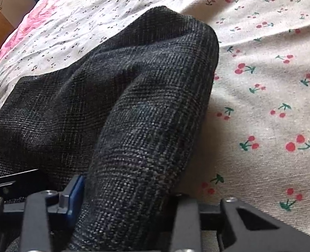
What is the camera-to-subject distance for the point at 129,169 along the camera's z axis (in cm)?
10.2

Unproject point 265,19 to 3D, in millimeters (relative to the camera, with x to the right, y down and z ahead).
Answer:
(121, -109, 236)

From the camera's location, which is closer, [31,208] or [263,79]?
[31,208]

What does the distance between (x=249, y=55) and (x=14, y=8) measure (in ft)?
7.846

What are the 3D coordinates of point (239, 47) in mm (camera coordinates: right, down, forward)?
(80, -71, 221)

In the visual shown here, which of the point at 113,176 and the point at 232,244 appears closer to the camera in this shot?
the point at 232,244

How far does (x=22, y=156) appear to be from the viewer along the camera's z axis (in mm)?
166

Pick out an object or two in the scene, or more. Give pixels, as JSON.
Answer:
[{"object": "pants", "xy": [120, 104]}]

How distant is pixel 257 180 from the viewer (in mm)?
138

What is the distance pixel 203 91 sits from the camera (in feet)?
0.410

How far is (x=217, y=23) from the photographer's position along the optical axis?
0.896 feet

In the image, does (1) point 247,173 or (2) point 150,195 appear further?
(1) point 247,173

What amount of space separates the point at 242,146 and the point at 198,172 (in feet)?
0.109

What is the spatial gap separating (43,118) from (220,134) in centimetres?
12.8

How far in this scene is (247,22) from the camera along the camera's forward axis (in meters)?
0.249

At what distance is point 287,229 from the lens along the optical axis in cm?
6.9

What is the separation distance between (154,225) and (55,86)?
0.146 meters

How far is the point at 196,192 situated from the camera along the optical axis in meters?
0.151
